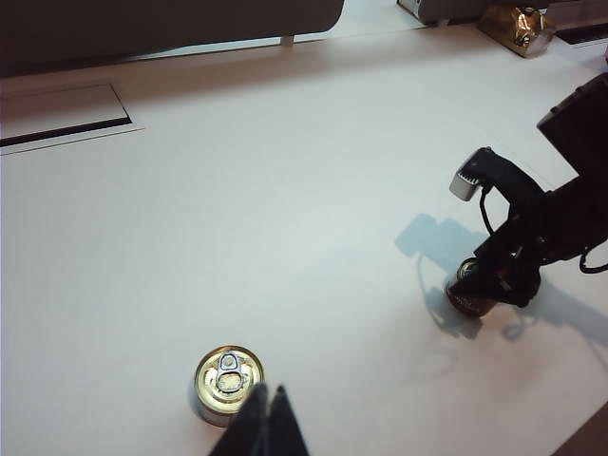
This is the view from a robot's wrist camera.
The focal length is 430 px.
What's the distance from my viewpoint to the spot at pixel 27,299?
[a] 701 mm
[b] 2329 mm
[c] 385 mm
[d] 1278 mm
Answer: [c] 385 mm
How far away does the spot at pixel 38,187 sit from the point where this was shot?
[a] 1913 mm
[b] 3881 mm
[c] 465 mm
[d] 943 mm
Answer: [c] 465 mm
Please determine how far apart the spot at pixel 180,199 and the spot at pixel 238,269 are.
[a] 243 mm
[b] 509 mm
[c] 116 mm
[d] 55 mm
Answer: [c] 116 mm
I'd like the distance from the camera to the spot at pixel 238,269.
[a] 449 mm
[b] 215 mm
Answer: [a] 449 mm
Which is further into the scene, the spot at pixel 183,325 or the spot at pixel 199,152?
[a] the spot at pixel 183,325
[b] the spot at pixel 199,152
Answer: [b] the spot at pixel 199,152
